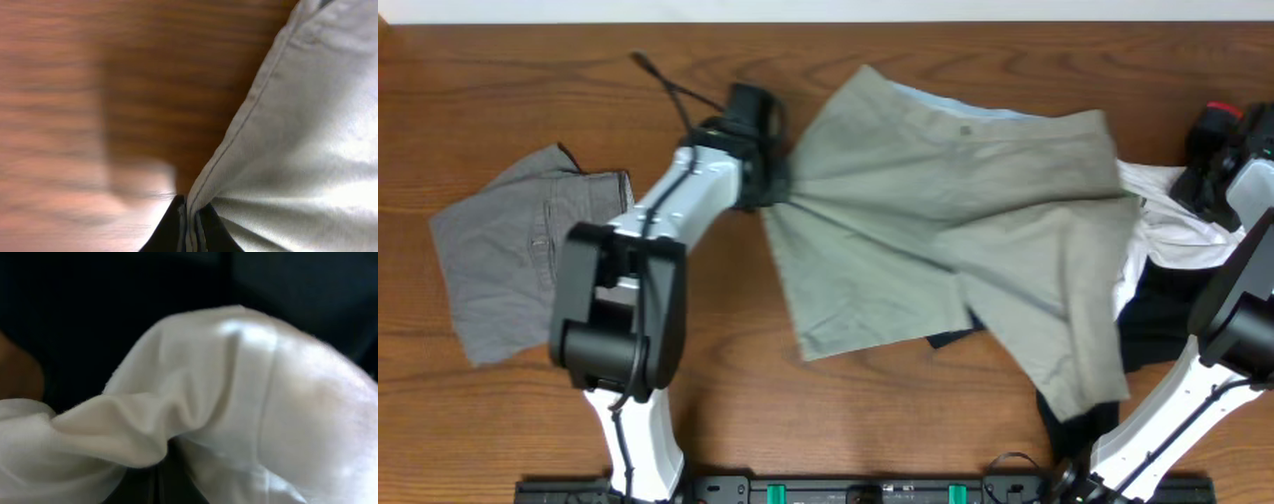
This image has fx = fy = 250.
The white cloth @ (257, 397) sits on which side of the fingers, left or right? right
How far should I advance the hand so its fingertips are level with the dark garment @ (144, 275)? 1.4 inches
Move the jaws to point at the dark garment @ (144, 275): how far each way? left 0.2 inches, then up 2.5 inches
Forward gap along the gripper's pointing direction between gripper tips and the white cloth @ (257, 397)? 0.5 inches
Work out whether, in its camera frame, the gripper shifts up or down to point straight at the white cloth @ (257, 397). up
